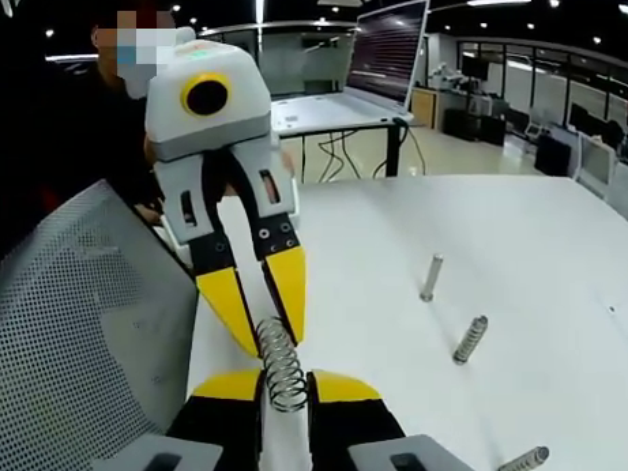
At what distance from the camera does pixel (470, 91) appear? Answer: Roughly 4.054 m.
Assess if pixel (433, 23) is at a larger distance from the camera than pixel (488, 347). Answer: Yes.
If you stretched a string from pixel (127, 343) straight to pixel (470, 158), how long would it be? Answer: Roughly 4.062 m.
distance camera pixel (142, 61) Answer: Roughly 0.122 m.
